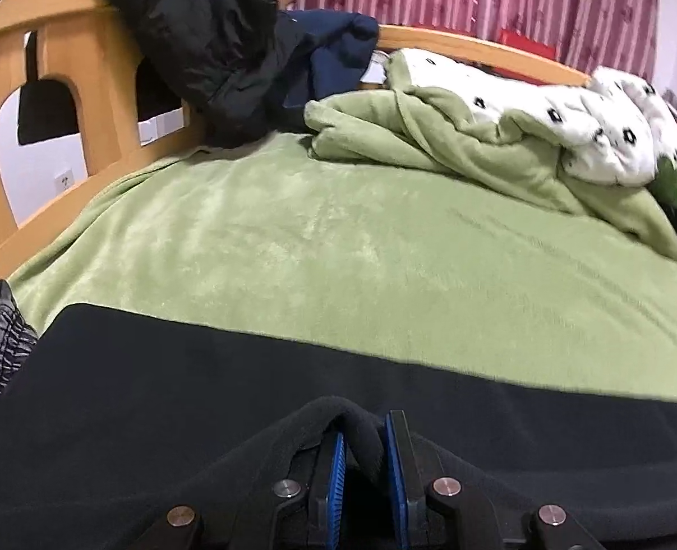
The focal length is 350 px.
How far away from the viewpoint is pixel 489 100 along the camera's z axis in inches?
17.66

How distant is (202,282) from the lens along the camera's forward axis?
0.890 feet

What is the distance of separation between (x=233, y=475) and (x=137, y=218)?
373 mm

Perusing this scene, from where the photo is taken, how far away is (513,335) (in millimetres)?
231

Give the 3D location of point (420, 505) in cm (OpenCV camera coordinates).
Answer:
(1.7, 4.9, 6.0)

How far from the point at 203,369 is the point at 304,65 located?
2.102 ft

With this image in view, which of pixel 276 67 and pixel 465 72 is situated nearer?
pixel 276 67

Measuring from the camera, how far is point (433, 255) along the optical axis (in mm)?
313

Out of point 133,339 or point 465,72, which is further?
point 465,72

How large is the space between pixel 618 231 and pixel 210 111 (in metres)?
0.67

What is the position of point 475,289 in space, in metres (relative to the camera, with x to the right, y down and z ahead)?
(0.115, 0.010, 0.275)

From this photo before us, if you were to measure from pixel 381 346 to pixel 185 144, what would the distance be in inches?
21.84

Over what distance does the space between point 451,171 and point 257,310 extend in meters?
0.39

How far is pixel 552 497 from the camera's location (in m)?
0.12

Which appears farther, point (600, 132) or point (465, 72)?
point (465, 72)

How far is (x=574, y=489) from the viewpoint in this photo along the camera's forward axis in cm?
12.2

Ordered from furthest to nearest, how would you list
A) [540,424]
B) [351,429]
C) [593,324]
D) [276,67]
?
[276,67]
[593,324]
[540,424]
[351,429]

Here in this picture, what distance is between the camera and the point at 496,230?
0.36 meters

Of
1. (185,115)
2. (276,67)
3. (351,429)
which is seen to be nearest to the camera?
(351,429)

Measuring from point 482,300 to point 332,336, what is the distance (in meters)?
0.13

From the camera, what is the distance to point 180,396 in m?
0.17

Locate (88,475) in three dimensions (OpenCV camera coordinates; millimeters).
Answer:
(-137, 97, 124)

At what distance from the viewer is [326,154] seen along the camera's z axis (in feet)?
1.75
